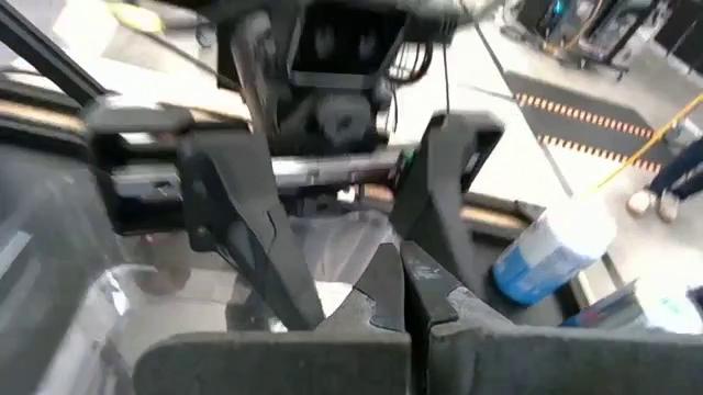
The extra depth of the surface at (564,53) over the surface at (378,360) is 148.1 inches.
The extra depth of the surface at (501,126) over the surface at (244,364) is 6.0 inches.
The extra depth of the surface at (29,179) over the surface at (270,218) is 8.9 inches.
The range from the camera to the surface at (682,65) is 161.1 inches.
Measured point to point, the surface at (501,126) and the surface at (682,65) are 219.7 inches apart.
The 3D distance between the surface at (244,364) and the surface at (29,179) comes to 17.3 inches.
